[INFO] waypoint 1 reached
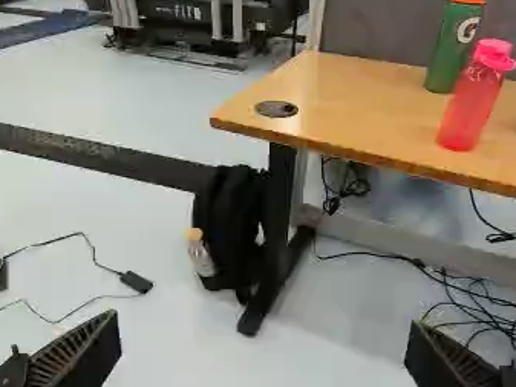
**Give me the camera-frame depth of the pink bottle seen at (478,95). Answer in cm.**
61.9 cm

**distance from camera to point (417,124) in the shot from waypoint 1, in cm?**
77.2 cm

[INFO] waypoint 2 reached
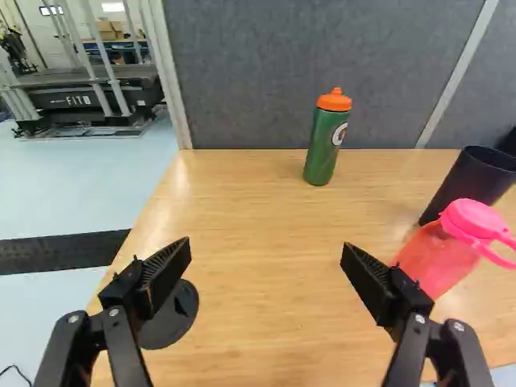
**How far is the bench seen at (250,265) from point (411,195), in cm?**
45.5 cm

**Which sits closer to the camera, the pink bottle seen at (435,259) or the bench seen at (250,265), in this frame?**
The pink bottle

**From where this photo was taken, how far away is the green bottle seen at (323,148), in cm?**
43.7 cm

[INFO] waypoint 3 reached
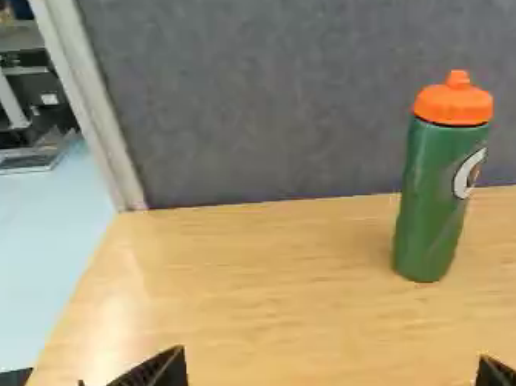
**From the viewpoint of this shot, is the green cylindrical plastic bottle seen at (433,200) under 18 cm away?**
Nope

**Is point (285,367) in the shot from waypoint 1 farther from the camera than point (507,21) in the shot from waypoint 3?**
Yep

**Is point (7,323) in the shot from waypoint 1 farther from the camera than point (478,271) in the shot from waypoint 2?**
Yep

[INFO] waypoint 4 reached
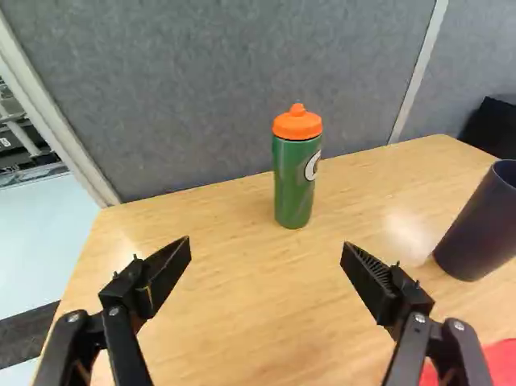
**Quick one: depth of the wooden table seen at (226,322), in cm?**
26.3 cm

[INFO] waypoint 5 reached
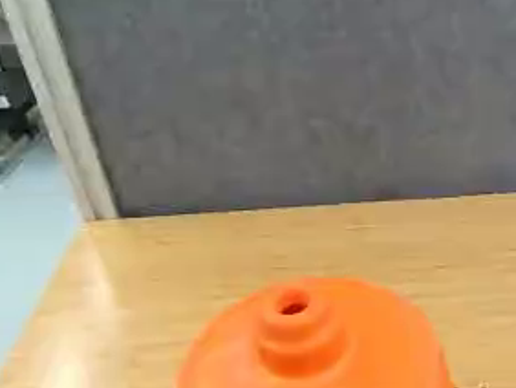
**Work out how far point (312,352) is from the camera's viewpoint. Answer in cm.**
8.7 cm

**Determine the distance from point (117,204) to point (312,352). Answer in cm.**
61.5 cm

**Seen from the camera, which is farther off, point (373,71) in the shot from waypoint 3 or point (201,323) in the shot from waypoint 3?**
Point (373,71) in the shot from waypoint 3

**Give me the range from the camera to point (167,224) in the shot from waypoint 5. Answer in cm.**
62.8 cm

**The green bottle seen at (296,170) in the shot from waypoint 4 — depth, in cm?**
28.6 cm

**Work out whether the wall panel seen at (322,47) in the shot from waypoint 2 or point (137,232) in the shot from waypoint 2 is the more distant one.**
The wall panel seen at (322,47) in the shot from waypoint 2

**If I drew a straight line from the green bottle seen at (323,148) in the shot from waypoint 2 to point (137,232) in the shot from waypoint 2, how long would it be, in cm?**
42.7 cm

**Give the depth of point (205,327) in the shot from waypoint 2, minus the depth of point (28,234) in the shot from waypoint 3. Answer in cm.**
-168.3 cm

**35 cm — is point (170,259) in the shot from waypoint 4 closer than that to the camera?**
Yep

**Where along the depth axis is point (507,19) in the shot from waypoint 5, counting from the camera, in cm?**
57.7 cm

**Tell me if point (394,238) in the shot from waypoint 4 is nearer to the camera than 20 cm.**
Nope

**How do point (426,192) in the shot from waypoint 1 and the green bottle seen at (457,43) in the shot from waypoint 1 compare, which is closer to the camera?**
The green bottle seen at (457,43) in the shot from waypoint 1

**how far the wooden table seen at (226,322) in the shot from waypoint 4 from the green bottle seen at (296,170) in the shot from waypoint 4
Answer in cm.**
23.7 cm

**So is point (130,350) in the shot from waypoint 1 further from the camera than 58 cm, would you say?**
Yep

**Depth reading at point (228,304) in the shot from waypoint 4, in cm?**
28.1 cm

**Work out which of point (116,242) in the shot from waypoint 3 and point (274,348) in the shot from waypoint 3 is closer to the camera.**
Point (274,348) in the shot from waypoint 3

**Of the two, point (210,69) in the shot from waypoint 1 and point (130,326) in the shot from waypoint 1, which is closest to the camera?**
Point (130,326) in the shot from waypoint 1

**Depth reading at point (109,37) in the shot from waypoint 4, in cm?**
30.3 cm

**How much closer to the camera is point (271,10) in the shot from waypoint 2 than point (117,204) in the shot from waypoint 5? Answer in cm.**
21.2 cm

